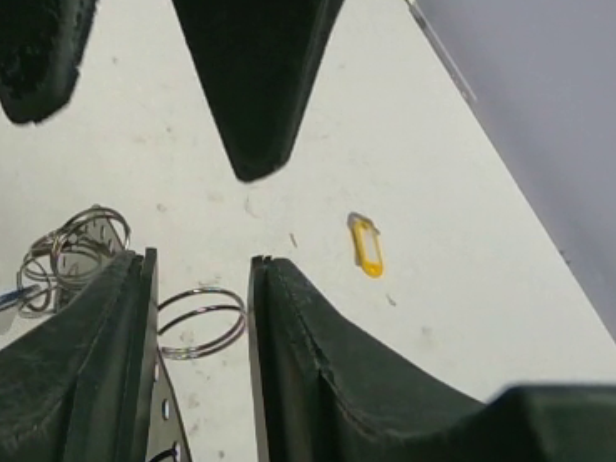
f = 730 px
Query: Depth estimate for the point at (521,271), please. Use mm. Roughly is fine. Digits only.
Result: 714
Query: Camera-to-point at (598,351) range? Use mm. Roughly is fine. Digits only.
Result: 716
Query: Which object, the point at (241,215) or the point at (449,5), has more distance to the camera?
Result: point at (449,5)
